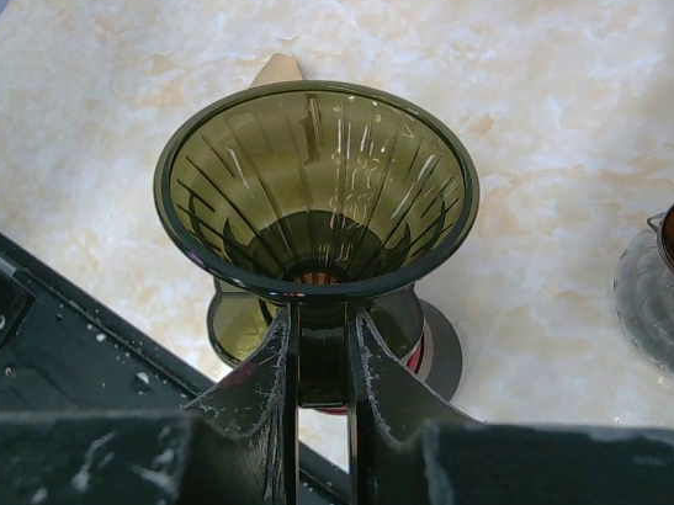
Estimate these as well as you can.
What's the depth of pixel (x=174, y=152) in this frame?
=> 0.161 m.
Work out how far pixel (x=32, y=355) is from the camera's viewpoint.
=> 0.450 m.
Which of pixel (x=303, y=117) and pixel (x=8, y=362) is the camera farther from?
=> Pixel (x=8, y=362).
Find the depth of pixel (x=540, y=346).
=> 0.316 m.
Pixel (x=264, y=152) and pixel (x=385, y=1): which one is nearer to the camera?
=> Pixel (x=264, y=152).
